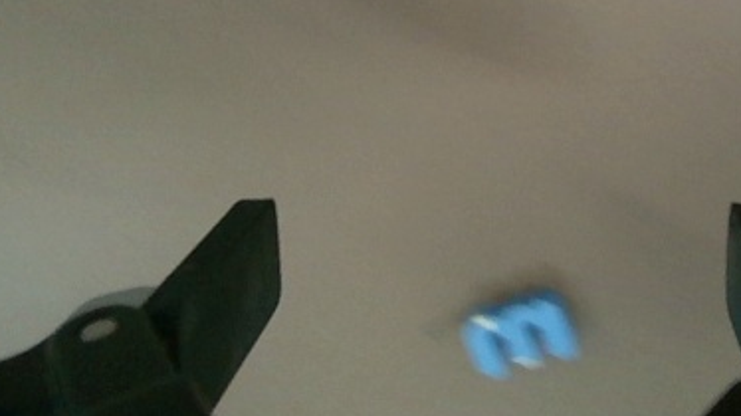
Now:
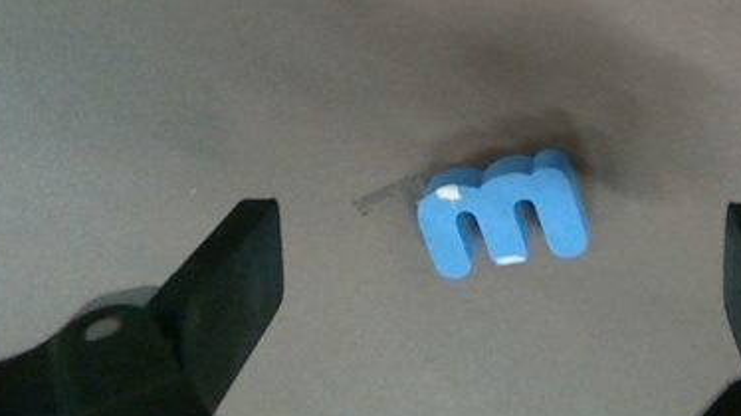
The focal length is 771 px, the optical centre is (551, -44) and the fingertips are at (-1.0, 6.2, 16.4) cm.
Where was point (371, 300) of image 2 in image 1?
[437, 394]
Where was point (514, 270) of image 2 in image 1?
[536, 372]
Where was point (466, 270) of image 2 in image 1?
[498, 371]
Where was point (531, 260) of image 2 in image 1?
[546, 364]
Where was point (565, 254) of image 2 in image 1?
[563, 357]
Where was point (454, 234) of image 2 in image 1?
[486, 346]
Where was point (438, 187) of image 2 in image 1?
[471, 315]
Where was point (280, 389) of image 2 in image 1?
out of view
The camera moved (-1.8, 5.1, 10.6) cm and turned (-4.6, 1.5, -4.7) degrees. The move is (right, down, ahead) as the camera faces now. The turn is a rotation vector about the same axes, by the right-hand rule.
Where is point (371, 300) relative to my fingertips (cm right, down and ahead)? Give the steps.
In image 1: (437, 394)
Lens distortion: small
Corrected for the turn = (437, 394) rotated by (4.6, -1.5, 4.7) degrees = (389, 306)
Disparity in x = 389 − 371 = 18 px
Pixels from centre = 389 − 551 = -162 px
Depth = (focal length × move right − pixels from centre × move ahead) ÷ disparity = (771 × (-1.8) − (-162) × 10.6) ÷ 18 = (-1387.8 − (-1717.2)) ÷ 18 = 329.4 ÷ 18 = 18.3 cm
Right of the camera = (x − centre x) × depth ÷ focal length = (371 − 551) × 18.3 ÷ 771 = -4.3 cm
Down from the camera = (y − centre y) × depth ÷ focal length = (300 − (-44)) × 18.3 ÷ 771 = 8.2 cm
Offset = (right, down, depth) − fingertips = (-4.3, 8.2, 18.3) − (-1.0, 6.2, 16.4) = (-3.3, 2.0, 1.9) cm
Between the fingers? no
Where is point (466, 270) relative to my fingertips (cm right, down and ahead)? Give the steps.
In image 1: (498, 371)
Lens distortion: small, but the shift is too small to rely on once the turn is undone
Depth ≈ 17.7 cm
Right of the camera = (x − centre x) × depth ÷ focal length = (466 − 551) × 17.7 ÷ 771 = -2.0 cm
Down from the camera = (y − centre y) × depth ÷ focal length = (270 − (-44)) × 17.7 ÷ 771 = 7.2 cm
Offset = (right, down, depth) − fingertips = (-2.0, 7.2, 17.7) − (-1.0, 6.2, 16.4) = (-1.0, 1.0, 1.3) cm
Between the fingers? maybe
